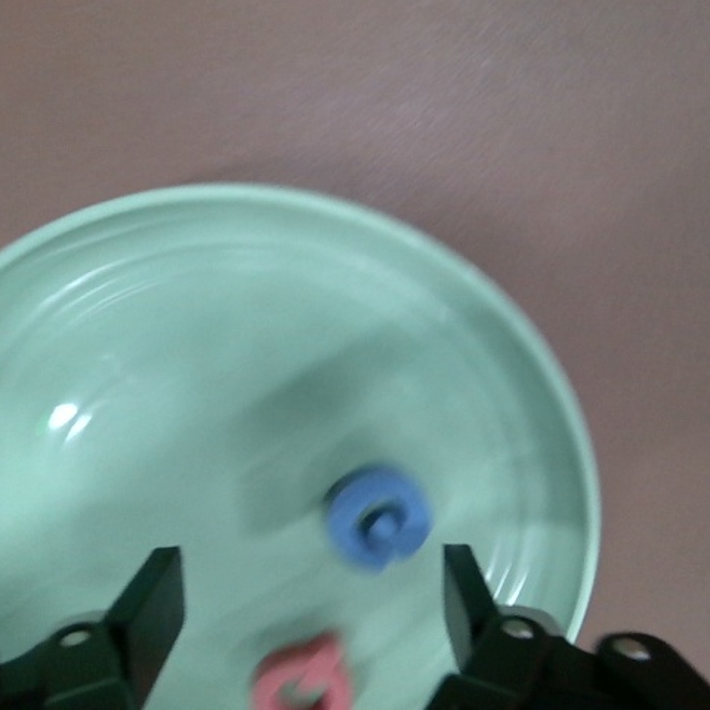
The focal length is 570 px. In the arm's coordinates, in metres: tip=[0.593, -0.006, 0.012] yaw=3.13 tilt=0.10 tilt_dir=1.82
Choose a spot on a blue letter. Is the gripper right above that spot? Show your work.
Blue letter: at (377, 519)
Going straight down, the gripper lands at: (313, 539)
Error right in the image ≈ 0.019 m
Error up in the image ≈ 0.008 m
Image right, in the arm's axes = (cos(yaw), sin(yaw)) = (cos(3.13), sin(3.13)) = (-1.000, 0.012)
Image up, in the arm's axes = (-sin(yaw), cos(yaw)) = (-0.012, -1.000)
Move = error right × image right + error up × image up = 0.019 × (-1.000, 0.012) + 0.008 × (-0.012, -1.000) = (-0.019, -0.008) m
New position = tip + move = (0.593, -0.006) + (-0.019, -0.008) = (0.574, -0.014) m
Distance to move = √((-0.019)² + (-0.008)²) = 0.021 m
Lined up (within 0.02 m)? 0.021 ≥ 0.02, so no
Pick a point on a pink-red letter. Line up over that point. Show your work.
Pink-red letter: at (299, 675)
Going straight down, the gripper lands at: (313, 539)
Error right in the image ≈ -0.006 m
Error up in the image ≈ -0.047 m
Image right, in the arm's axes = (cos(yaw), sin(yaw)) = (cos(3.13), sin(3.13)) = (-1.000, 0.012)
Image up, in the arm's axes = (-sin(yaw), cos(yaw)) = (-0.012, -1.000)
Move = error right × image right + error up × image up = -0.006 × (-1.000, 0.012) + (-0.047) × (-0.012, -1.000) = (0.007, 0.047) m
New position = tip + move = (0.593, -0.006) + (0.007, 0.047) = (0.600, 0.041) m
Distance to move = √(0.007² + 0.047²) = 0.048 m
Lined up already (within 0.02 m)? 0.048 ≥ 0.02, so no
